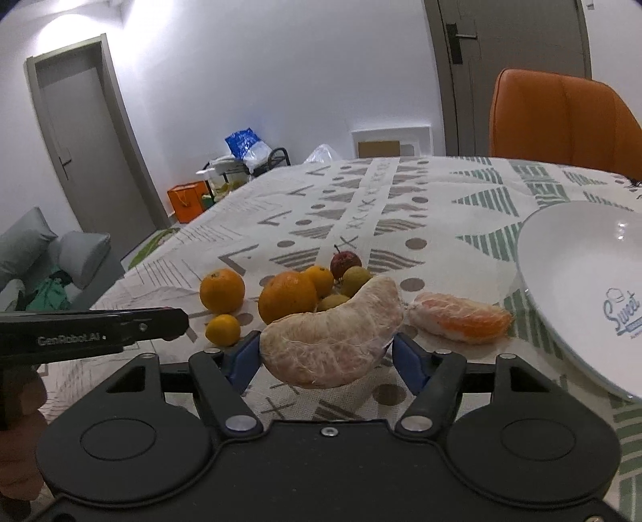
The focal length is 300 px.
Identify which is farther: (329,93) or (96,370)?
(329,93)

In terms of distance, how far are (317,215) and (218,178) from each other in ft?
6.204

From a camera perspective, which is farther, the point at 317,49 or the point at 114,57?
the point at 114,57

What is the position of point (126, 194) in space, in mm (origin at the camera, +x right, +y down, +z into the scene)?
(-1856, -651, 2225)

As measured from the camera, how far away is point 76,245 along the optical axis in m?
1.233

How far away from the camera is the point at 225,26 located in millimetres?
1430

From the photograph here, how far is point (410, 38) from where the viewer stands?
1201 millimetres

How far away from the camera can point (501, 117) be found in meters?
0.507

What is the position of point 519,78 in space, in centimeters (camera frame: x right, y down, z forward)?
(44.5, -44.0, 49.5)

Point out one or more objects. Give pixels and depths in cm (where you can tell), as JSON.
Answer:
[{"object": "small yellow citrus", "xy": [223, 329], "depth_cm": 20.8}, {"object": "white plate", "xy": [578, 281], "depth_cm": 17.5}, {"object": "grey sofa", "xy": [48, 257]}, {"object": "large pale peeled pomelo segment", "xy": [333, 335]}, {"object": "orange peeled segment", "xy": [462, 317], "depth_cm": 16.6}]

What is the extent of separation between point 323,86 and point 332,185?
1.460m

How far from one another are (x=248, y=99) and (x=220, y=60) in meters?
0.377

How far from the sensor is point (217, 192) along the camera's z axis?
207.9 cm

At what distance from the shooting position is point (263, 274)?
28.3 centimetres

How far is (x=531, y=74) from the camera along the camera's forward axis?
0.493 m

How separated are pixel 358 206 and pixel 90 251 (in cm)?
149.4

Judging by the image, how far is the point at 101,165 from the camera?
192.5cm

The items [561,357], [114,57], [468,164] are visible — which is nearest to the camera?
[561,357]
